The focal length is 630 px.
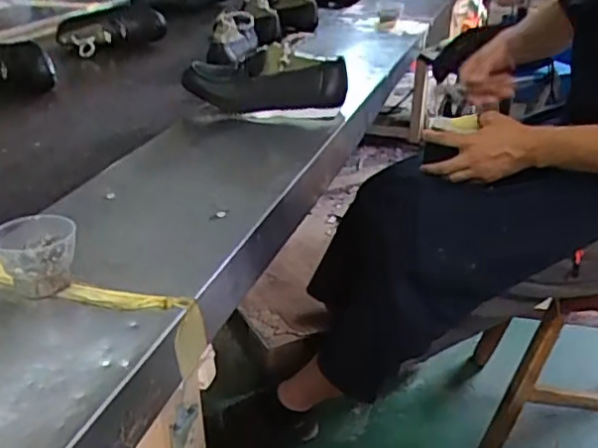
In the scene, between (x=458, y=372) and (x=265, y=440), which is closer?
(x=265, y=440)

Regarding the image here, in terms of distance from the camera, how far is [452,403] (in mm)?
1333

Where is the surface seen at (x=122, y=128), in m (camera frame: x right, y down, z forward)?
(-0.273, -0.148, 0.972)

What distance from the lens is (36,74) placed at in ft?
3.753

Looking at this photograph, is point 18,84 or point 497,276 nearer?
point 497,276

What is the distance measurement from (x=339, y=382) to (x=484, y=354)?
1.612ft

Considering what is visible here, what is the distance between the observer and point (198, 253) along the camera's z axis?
645 millimetres

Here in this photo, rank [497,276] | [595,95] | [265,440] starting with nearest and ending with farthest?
[497,276]
[595,95]
[265,440]

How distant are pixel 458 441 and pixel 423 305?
1.486 feet

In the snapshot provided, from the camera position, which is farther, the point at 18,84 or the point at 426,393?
the point at 426,393

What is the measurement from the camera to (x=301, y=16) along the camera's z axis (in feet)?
4.995

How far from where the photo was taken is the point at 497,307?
97.0 centimetres

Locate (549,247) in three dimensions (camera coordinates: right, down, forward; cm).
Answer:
(36.2, 3.4, 90.2)

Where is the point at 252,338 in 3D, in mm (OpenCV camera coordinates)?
(-105, 258, 1413)

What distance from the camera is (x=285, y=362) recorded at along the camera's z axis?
4.519 feet

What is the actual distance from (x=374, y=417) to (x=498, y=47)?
30.74 inches

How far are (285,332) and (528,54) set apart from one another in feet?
2.564

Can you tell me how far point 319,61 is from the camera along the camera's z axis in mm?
876

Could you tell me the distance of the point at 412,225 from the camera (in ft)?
3.391

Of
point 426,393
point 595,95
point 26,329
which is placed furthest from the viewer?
point 426,393

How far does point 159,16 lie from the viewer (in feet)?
4.688

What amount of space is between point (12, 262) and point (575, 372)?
132.2cm

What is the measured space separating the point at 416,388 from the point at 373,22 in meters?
0.838
